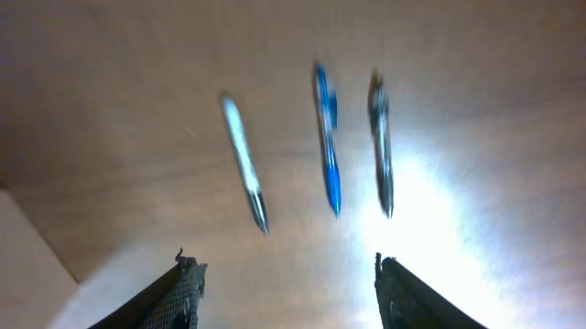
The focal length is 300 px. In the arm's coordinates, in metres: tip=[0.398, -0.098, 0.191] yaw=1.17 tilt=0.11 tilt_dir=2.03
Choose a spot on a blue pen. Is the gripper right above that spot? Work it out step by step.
Blue pen: pixel (326, 94)
Spot straight below the gripper: (277, 130)
Error right in the image ≈ 0.044 m
Error up in the image ≈ 0.033 m
Image right, in the arm's axes = (cos(yaw), sin(yaw)) = (cos(1.17), sin(1.17)) = (0.390, 0.921)
Image up, in the arm's axes = (-sin(yaw), cos(yaw)) = (-0.921, 0.390)
Move = error right × image right + error up × image up = 0.044 × (0.390, 0.921) + 0.033 × (-0.921, 0.390) = (-0.013, 0.053) m
Goal = tip + move = (0.398, -0.098) + (-0.013, 0.053) = (0.385, -0.045) m
Distance to move = √((-0.013)² + 0.053²) = 0.055 m
Lined up (within 0.02 m)? 0.055 ≥ 0.02, so no
